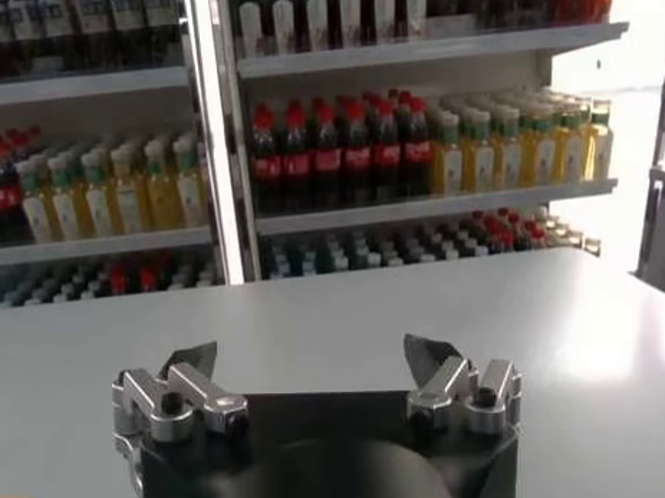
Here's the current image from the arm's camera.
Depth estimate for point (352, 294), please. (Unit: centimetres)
Its depth is about 56.1 cm.
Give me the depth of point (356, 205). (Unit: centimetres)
About 114.7 cm.
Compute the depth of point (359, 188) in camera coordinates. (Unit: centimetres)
Around 114.0 cm.
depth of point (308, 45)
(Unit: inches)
41.8 in from the camera.
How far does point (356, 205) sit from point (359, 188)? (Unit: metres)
~0.041 m
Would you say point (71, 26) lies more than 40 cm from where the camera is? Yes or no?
Yes
